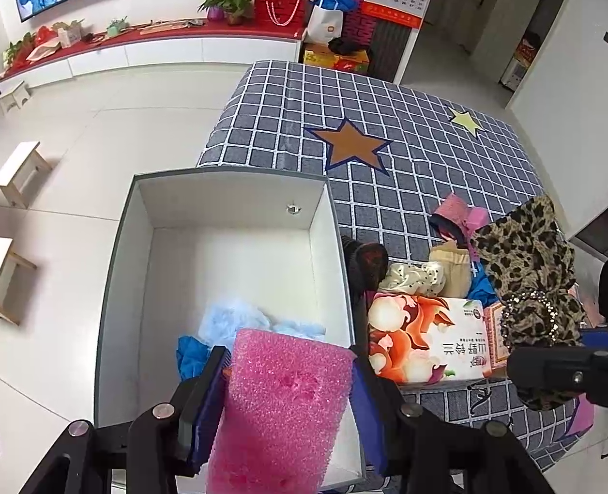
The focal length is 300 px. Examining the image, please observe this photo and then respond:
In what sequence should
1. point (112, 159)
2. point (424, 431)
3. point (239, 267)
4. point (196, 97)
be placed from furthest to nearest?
1. point (196, 97)
2. point (112, 159)
3. point (239, 267)
4. point (424, 431)

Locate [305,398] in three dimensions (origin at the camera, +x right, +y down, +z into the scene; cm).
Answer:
(0.1, 5.2, 9.4)

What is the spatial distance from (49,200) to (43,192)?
0.319ft

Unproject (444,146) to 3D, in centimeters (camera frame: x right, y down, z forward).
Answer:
(29.7, -21.8, 55.6)

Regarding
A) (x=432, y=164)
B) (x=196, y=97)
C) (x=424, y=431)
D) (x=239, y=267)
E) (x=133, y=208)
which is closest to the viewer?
(x=424, y=431)

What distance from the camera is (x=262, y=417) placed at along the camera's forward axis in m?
0.090

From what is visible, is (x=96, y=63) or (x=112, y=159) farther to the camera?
(x=96, y=63)

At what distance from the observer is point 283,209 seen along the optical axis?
352 mm

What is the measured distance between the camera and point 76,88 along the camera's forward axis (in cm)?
147.8

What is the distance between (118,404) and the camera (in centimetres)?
19.5

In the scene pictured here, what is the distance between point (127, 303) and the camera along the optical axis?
24.9cm

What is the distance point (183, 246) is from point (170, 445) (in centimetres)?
31.1

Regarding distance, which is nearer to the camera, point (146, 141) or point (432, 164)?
point (432, 164)

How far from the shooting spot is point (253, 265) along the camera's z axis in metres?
0.346

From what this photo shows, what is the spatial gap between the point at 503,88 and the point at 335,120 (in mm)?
3324

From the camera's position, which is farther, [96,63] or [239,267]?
[96,63]

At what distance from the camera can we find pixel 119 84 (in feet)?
4.864

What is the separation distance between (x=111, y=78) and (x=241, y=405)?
2.330 m

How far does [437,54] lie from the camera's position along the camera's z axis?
97.57 inches

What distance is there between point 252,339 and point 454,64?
3.488 metres

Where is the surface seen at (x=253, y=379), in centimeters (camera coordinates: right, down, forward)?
(-1.7, 4.6, 9.4)

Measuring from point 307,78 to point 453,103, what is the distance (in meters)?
0.412

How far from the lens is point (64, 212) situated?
97.6 centimetres
